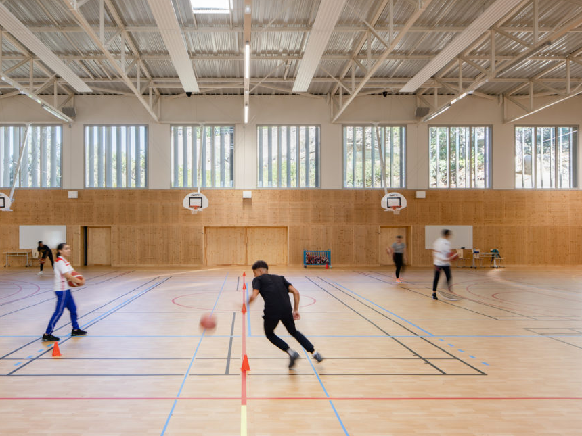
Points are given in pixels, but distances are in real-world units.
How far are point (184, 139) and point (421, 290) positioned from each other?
1585 centimetres

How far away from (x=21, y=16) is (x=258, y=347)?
51.6ft

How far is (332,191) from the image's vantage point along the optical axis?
26260 mm

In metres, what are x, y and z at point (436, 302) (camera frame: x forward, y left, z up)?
(13.04, -3.95, -2.34)

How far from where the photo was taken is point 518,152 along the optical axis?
27281 mm

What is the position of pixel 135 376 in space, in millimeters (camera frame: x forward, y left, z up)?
(6025, 2115, -2152)

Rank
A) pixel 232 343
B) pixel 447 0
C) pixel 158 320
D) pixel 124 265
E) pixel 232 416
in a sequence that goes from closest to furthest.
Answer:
pixel 232 416
pixel 232 343
pixel 158 320
pixel 447 0
pixel 124 265

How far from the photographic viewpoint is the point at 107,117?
25278mm

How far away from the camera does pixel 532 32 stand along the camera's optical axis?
19.3m

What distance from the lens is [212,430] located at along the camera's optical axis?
444 cm

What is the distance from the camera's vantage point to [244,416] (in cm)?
480

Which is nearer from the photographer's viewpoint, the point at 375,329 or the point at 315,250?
the point at 375,329

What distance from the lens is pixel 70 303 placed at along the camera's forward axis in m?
7.86

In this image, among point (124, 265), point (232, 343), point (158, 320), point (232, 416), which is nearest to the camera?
point (232, 416)

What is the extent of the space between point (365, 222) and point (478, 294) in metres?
11.8

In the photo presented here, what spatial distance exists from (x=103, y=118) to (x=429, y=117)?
1777 centimetres

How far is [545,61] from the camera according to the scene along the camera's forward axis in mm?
22826

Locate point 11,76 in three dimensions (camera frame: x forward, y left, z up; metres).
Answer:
(22.48, 14.18, 7.20)

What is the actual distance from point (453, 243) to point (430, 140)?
597 cm

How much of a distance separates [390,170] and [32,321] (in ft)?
69.4

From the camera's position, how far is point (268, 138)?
26.1m

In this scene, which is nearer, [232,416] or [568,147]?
[232,416]

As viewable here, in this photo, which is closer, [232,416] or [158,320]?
[232,416]
